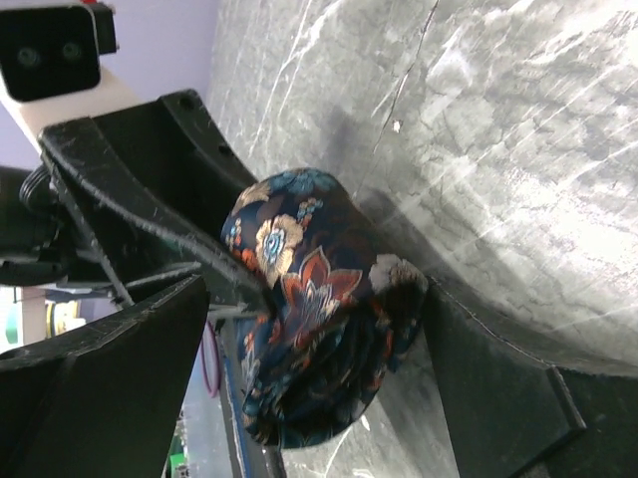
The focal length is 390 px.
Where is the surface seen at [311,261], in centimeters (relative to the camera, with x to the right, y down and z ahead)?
(-0.5, 0.8, 12.7)

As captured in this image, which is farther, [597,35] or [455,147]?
[455,147]

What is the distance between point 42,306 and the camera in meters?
1.01

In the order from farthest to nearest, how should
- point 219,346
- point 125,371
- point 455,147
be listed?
point 219,346, point 455,147, point 125,371

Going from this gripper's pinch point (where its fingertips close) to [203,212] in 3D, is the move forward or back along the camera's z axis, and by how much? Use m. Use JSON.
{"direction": "forward", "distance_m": 0.061}

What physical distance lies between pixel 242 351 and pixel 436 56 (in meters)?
0.14

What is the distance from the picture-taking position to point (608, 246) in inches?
3.74

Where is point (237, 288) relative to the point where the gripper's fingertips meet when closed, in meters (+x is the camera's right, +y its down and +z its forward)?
(-0.029, 0.001, 0.001)

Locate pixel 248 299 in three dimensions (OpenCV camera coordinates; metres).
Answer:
(-0.030, 0.024, 0.149)

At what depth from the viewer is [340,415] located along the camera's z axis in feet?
0.53

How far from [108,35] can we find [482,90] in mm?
183

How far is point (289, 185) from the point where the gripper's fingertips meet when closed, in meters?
0.04

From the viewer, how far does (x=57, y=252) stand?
0.858 feet

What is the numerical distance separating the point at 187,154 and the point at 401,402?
0.16 meters

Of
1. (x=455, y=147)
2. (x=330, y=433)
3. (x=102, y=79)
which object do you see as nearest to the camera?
(x=455, y=147)

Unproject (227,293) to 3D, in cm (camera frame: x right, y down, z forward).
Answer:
(-3.9, 2.2, 15.5)

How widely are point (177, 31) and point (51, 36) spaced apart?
0.49 m

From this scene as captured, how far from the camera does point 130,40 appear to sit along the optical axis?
58.2cm

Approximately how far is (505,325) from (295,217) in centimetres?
7.5

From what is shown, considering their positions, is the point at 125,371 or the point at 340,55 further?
the point at 340,55

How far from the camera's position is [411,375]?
0.531 feet

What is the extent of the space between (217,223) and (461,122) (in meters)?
0.13

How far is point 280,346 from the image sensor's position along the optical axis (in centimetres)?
12.9

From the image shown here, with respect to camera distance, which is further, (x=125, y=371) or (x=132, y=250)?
(x=132, y=250)

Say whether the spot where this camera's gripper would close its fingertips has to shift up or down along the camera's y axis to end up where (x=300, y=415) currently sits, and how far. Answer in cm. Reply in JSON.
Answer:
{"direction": "down", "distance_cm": 5.4}

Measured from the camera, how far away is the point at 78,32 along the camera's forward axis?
176mm

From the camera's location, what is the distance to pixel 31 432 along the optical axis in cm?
6.4
